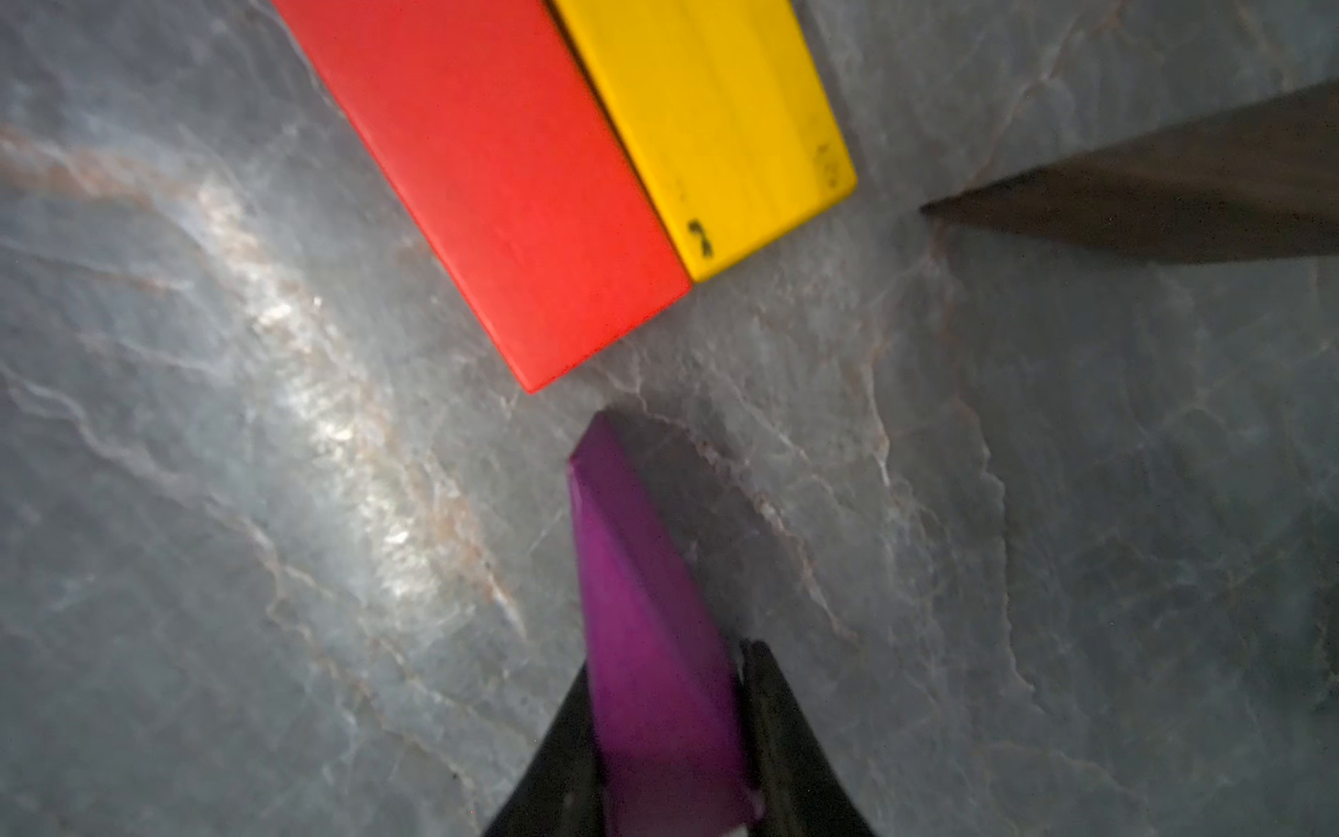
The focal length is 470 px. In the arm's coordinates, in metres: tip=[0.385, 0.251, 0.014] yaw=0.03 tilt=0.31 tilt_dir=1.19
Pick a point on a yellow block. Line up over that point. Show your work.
Yellow block: at (708, 85)
Spot straight below the gripper: (673, 676)
Offset right in the picture ≈ 0.003 m
Offset up in the picture ≈ 0.097 m
Picture right, in the arm's axes = (cos(yaw), sin(yaw)) = (cos(0.03), sin(0.03)) = (1.000, 0.030)
Picture up, in the arm's axes = (-sin(yaw), cos(yaw)) = (-0.030, 1.000)
Move = offset right × picture right + offset up × picture up = 0.003 × (1.000, 0.030) + 0.097 × (-0.030, 1.000) = (0.000, 0.097) m
New position = tip + move = (0.385, 0.251) + (0.000, 0.097) = (0.385, 0.348) m
Length of the move = √(0.000² + 0.097²) = 0.097 m
Lined up already (within 0.02 m)? 0.097 ≥ 0.02, so no
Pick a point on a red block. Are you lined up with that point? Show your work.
Red block: at (453, 79)
Spot straight below the gripper: (673, 676)
Offset right in the picture ≈ -0.031 m
Offset up in the picture ≈ 0.095 m
Picture right, in the arm's axes = (cos(yaw), sin(yaw)) = (cos(0.03), sin(0.03)) = (1.000, 0.030)
Picture up, in the arm's axes = (-sin(yaw), cos(yaw)) = (-0.030, 1.000)
Move = offset right × picture right + offset up × picture up = -0.031 × (1.000, 0.030) + 0.095 × (-0.030, 1.000) = (-0.034, 0.094) m
New position = tip + move = (0.385, 0.251) + (-0.034, 0.094) = (0.351, 0.345) m
Length of the move = √((-0.034)² + 0.094²) = 0.100 m
Lined up (within 0.02 m)? 0.100 ≥ 0.02, so no
